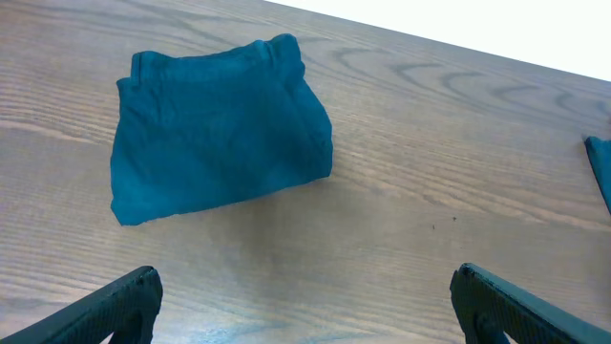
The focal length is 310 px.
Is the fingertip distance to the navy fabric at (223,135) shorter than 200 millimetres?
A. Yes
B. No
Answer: B.
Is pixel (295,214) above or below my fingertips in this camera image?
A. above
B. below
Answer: A.
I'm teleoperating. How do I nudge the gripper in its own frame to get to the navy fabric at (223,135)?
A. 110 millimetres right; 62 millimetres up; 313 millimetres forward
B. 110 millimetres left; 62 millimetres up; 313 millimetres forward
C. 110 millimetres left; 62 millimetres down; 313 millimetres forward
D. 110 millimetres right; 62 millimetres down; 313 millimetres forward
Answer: C.
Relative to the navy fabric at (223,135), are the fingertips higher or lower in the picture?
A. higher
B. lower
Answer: B.
